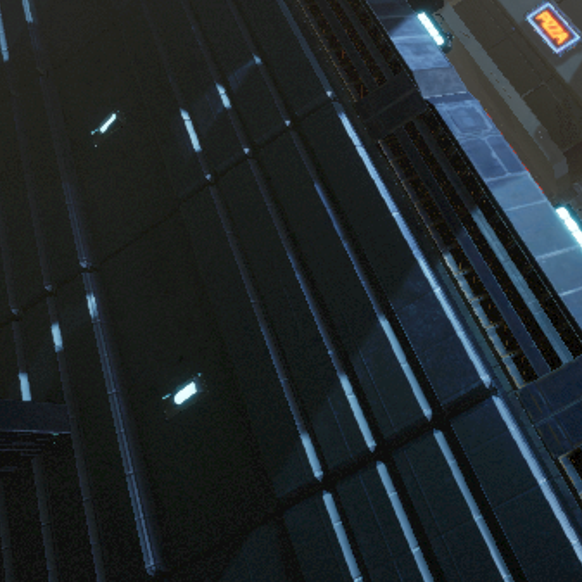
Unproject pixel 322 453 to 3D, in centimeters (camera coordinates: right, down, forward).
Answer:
(52, 237, 824)

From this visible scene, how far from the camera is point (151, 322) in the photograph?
10.9 meters

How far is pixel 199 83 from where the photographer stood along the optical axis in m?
11.8

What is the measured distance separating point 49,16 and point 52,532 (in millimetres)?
12683

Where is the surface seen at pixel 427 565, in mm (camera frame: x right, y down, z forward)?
(1815, 3583, 7112)

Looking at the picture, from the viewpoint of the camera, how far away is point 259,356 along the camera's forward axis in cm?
923

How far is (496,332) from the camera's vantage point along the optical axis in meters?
7.88

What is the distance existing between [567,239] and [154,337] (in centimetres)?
745

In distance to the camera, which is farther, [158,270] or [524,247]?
[158,270]

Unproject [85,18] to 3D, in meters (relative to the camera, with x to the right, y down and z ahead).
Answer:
(-4.98, -6.88, 14.93)

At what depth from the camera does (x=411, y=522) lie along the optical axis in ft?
24.5

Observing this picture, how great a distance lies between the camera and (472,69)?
69.7 feet

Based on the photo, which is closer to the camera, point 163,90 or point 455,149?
point 455,149

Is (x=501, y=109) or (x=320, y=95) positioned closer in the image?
(x=320, y=95)

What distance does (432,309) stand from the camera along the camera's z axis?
311 inches

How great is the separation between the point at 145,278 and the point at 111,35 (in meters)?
6.75

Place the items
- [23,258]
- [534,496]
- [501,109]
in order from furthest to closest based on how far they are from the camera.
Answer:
[501,109]
[23,258]
[534,496]

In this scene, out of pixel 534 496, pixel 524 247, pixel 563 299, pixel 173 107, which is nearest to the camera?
pixel 534 496

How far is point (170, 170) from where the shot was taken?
11514 mm

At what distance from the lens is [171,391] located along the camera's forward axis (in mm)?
10222

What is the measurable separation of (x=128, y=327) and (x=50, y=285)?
2326 mm

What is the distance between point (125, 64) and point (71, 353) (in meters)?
6.75

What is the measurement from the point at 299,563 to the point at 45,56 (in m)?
13.8
